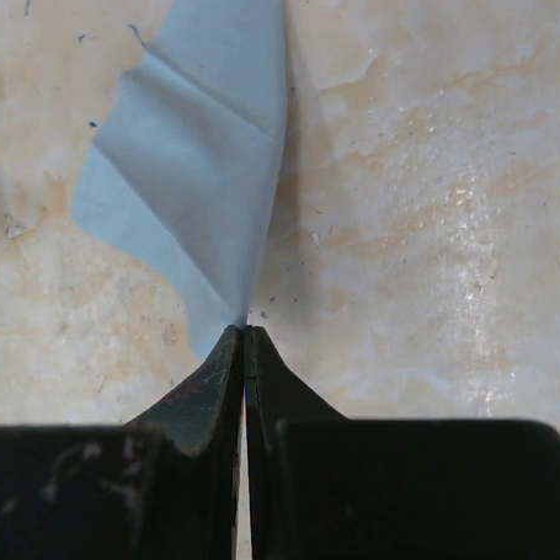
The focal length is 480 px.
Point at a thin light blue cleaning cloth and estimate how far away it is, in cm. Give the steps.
Pixel: (179, 179)
Edge pixels: (97, 134), (277, 174)
Apparent size = √((277 - 97)² + (174 - 134)²) = 184 px
True size ≈ 7.8 cm
Distance = focal length · true size / apparent size = 480 · 7.8 / 184 = 20.3 cm
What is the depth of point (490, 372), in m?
0.193
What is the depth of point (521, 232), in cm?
18.2
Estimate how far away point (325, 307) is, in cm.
20.1
